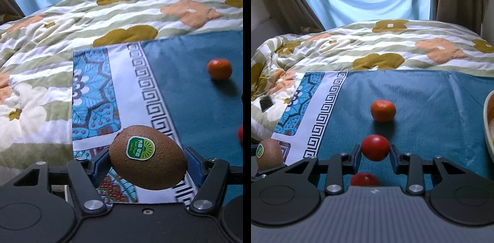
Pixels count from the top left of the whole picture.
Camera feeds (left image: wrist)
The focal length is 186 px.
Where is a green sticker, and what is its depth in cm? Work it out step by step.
Pixel: (140, 148)
Edges: (127, 146), (154, 150)
Apparent size = √((154 - 127)² + (150 - 146)²) = 27 px
Real size ≈ 1.9 cm
Depth = focal length × real size / apparent size = 186 × 1.9 / 27 = 13.1 cm
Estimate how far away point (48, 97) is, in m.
0.520
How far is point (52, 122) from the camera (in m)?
0.458
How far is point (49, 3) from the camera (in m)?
1.159
